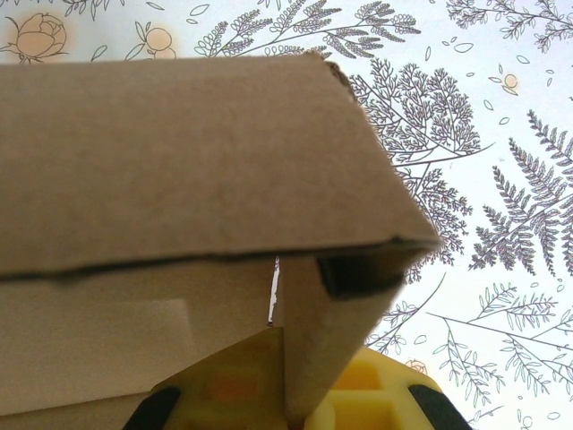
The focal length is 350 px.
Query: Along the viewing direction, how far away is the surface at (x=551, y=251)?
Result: 0.187 m
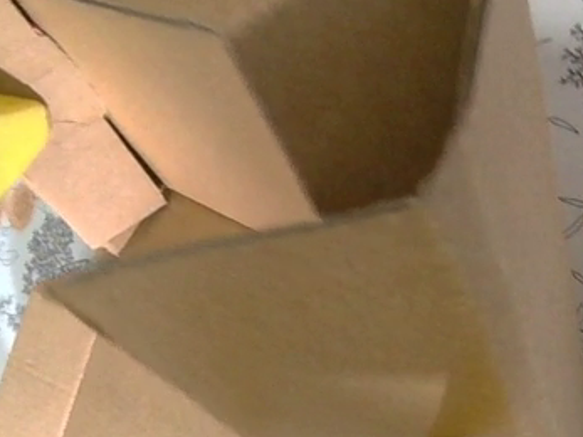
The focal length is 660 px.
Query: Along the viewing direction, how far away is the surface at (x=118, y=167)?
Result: 0.268 m
